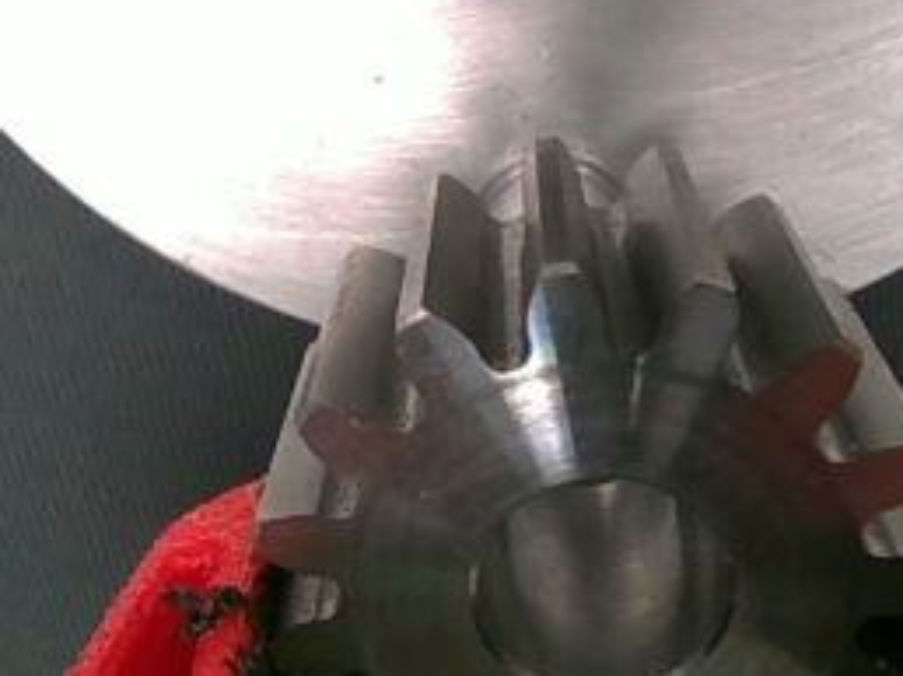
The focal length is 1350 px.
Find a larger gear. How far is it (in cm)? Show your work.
Position in the image: (607, 464)
Edges: (307, 372), (859, 628)
Size in the image = sqrt((859 - 307)^2 + (628 - 372)^2) = 608 px
Real size: about 3.6 cm
Depth = focal length * real size / size in the image = 1350 * 3.6 / 608 = 8.0 cm
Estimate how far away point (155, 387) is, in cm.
14.8
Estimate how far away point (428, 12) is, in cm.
12.5
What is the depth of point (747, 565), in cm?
7.8
